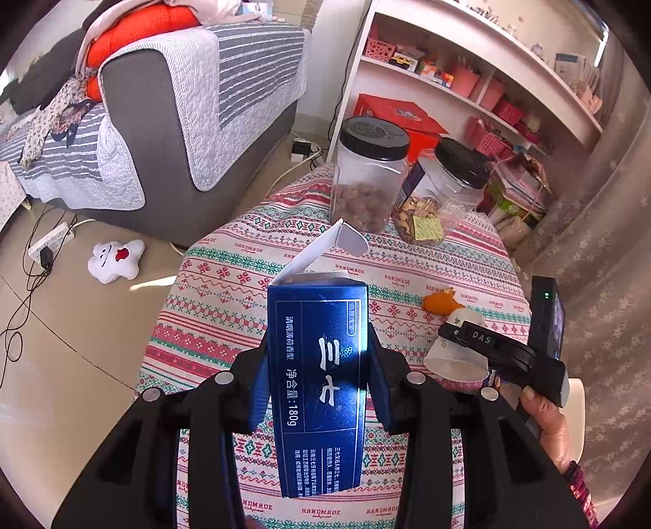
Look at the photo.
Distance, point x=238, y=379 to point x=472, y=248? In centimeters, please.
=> Looks like 49.1 cm.
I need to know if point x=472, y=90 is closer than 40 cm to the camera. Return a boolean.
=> false
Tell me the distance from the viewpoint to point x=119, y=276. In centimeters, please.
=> I'd say 51.0 cm.
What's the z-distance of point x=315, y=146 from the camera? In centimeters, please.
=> I'd estimate 92.4 cm.
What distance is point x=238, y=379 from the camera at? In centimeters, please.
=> Estimated at 7.8 cm.
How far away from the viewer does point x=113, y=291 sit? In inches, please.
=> Around 19.2 in.
